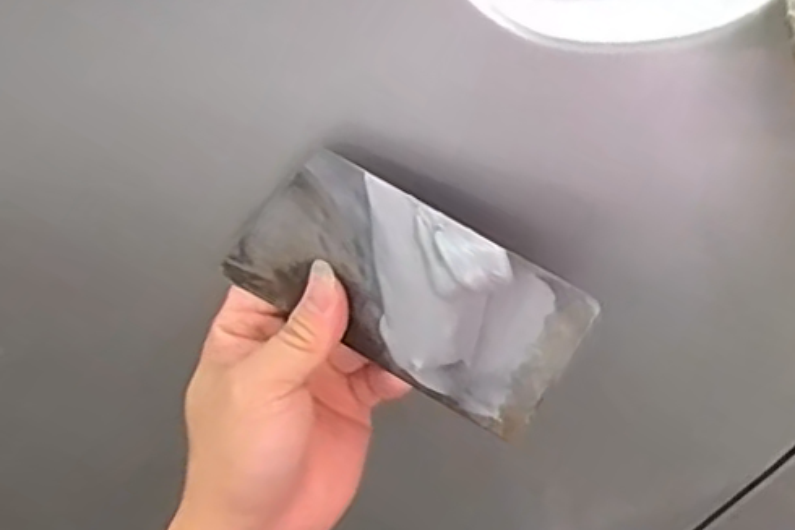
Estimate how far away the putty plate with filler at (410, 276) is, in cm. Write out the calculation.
Edges: (264, 205), (561, 376)
Real span: about 12.4 cm
Span in the image = sqrt((561 - 264)^2 + (376 - 205)^2) = 343 px
Focal length: about 900 px
Depth = focal length * real span / span in the image = 900 * 12.4 / 343 = 32.5 cm
